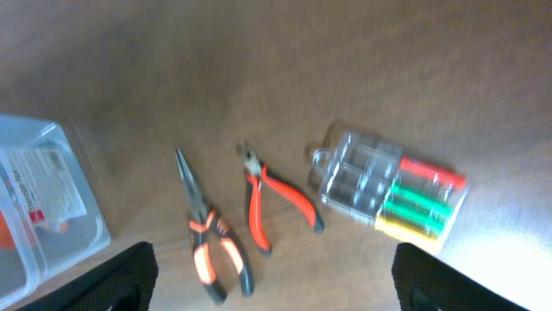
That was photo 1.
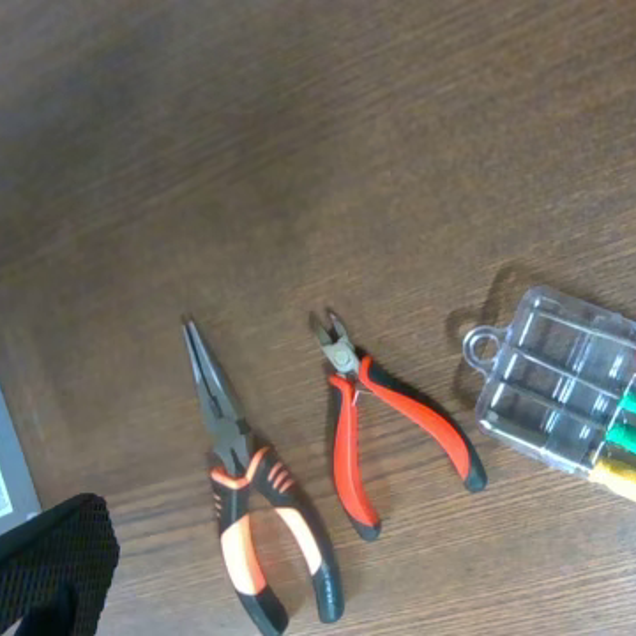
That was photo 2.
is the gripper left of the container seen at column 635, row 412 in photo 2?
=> yes
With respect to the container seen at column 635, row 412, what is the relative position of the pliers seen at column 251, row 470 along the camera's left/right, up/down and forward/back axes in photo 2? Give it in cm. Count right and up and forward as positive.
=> [-17.6, -3.5, +3.7]
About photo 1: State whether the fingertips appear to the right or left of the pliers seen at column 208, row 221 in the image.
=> right
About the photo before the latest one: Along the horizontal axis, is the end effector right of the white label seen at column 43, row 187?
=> yes
